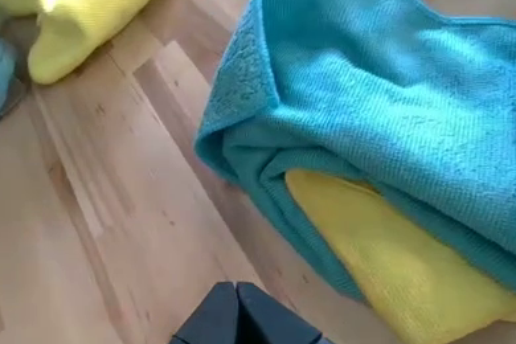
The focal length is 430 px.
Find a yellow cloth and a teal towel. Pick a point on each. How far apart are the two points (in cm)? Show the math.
Yellow cloth: at (433, 297), depth ≈ 19.4 cm
Teal towel: at (426, 105), depth ≈ 21.1 cm
Offset in the image plane ≈ 9.2 cm
Depth offset = 21.1 - 19.4 = 1.7 cm
Total distance = √(offset in the image plane² + depth offset²) = √(9.2² + 1.7²) = 9.4 cm
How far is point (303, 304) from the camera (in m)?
0.238
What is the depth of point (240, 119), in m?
0.234
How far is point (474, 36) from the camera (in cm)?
23.1
